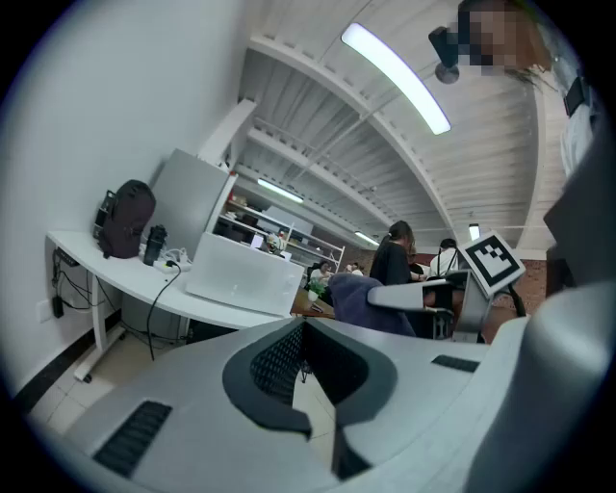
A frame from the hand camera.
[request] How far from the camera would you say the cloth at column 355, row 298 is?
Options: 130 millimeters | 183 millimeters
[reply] 183 millimeters
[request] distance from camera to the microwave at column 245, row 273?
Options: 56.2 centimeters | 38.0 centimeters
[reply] 56.2 centimeters
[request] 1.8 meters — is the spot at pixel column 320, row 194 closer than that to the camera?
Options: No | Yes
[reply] No
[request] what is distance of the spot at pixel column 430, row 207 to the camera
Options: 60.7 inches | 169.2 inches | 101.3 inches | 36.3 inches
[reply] 101.3 inches
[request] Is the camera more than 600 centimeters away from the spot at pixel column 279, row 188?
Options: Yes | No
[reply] No
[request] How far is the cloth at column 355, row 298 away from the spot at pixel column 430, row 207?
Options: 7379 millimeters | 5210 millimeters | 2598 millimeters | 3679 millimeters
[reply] 3679 millimeters
